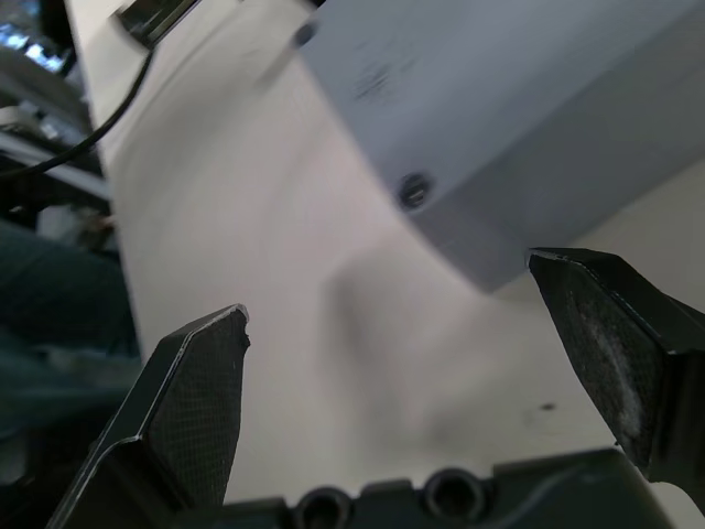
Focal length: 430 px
the spot at 516,375 or the spot at 198,379 nearer camera	spot at 198,379
the spot at 670,23 compared to the spot at 365,85, nearer	spot at 670,23
the spot at 365,85 → the spot at 457,211 length (centimetres)	4.2
spatial distance the spot at 670,23 to the spot at 302,29 (centimetres)	9.6
